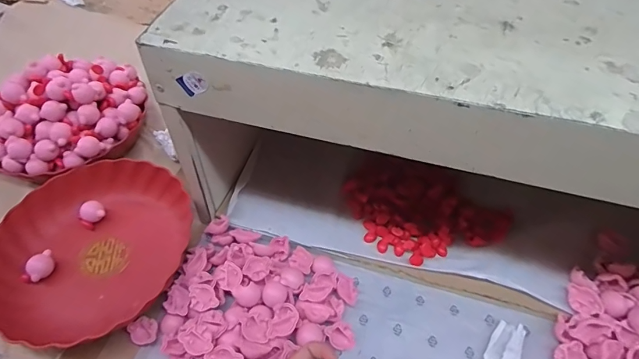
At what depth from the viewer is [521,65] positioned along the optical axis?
0.306 m

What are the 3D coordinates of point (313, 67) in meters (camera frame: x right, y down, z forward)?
(-0.005, -0.085, 0.304)

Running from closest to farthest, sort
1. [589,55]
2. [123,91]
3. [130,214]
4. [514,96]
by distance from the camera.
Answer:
[514,96] < [589,55] < [130,214] < [123,91]

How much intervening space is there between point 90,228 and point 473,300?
49.8cm

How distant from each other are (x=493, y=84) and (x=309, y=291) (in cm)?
29.8

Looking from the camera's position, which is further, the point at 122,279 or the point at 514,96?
the point at 122,279

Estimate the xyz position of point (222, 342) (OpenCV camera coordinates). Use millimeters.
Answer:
(-101, 170, 421)

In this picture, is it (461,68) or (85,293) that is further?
(85,293)

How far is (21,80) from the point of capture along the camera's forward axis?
0.578 metres

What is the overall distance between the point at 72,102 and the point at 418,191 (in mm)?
506

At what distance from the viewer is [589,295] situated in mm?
466

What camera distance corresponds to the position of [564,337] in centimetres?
45.2

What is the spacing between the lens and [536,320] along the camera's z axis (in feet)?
1.546

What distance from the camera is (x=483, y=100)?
0.933 feet

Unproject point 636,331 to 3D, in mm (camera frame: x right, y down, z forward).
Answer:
(324, 155, 434)

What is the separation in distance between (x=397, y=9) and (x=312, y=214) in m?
0.286

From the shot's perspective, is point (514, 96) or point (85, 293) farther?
point (85, 293)

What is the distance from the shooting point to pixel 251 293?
455 millimetres

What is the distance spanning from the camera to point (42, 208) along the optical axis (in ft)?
1.720

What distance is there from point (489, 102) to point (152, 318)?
0.405m

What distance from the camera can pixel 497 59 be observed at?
31.0 cm

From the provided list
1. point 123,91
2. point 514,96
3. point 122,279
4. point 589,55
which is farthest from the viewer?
point 123,91

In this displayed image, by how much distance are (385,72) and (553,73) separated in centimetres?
12.2
